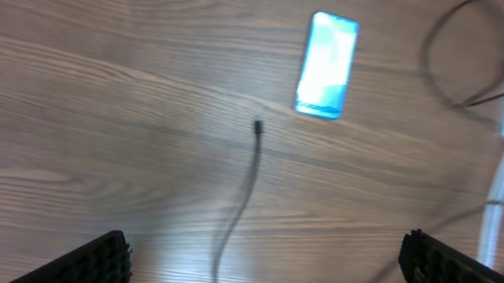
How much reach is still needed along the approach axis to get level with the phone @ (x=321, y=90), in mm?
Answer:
To be level with the phone @ (x=321, y=90), the gripper must still advance 350 mm.
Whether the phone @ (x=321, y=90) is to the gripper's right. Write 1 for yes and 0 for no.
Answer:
1
